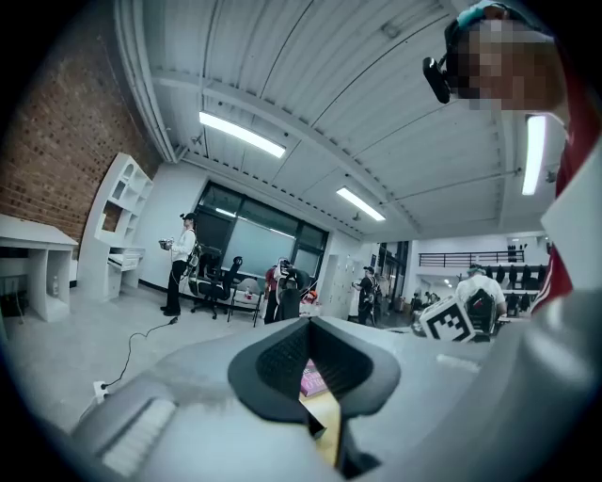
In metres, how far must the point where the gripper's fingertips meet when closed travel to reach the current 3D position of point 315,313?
3.42

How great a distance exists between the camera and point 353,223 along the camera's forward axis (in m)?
3.96

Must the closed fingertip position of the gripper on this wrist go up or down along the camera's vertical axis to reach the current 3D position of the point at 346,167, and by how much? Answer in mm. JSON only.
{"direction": "up", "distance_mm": 1141}

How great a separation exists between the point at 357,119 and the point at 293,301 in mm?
1981

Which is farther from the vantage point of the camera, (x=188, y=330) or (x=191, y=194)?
(x=191, y=194)

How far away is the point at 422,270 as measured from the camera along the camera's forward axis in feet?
15.04

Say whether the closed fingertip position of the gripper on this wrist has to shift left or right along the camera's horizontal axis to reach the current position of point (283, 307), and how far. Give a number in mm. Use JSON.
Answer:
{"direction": "left", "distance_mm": 134}

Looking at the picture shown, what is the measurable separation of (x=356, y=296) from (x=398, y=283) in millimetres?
2276

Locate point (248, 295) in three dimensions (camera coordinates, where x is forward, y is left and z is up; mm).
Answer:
(2375, 1014, -899)

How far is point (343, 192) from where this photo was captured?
2108mm

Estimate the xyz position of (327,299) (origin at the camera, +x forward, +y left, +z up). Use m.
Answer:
(3.398, -0.566, -1.370)

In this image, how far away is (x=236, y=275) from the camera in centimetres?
307.2

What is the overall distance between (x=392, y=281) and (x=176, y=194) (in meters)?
6.90

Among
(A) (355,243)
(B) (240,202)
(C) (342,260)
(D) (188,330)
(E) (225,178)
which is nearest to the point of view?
(D) (188,330)

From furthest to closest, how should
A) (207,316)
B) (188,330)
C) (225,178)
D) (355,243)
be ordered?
(355,243), (225,178), (207,316), (188,330)

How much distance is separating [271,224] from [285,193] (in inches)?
33.99

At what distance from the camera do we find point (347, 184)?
7.923 ft

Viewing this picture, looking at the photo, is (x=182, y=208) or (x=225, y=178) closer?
(x=182, y=208)

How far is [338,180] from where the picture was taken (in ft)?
7.82

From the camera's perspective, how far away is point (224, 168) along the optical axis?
2.62 meters

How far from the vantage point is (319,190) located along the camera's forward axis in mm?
2865

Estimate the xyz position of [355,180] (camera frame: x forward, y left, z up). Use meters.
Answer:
(2.254, -0.863, 1.126)

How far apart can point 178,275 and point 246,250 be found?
5.685 ft

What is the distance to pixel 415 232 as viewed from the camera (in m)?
3.00

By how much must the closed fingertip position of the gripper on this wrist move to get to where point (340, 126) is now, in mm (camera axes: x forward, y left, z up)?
(1281, -411, 1485)

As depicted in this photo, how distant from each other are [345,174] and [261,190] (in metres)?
1.85
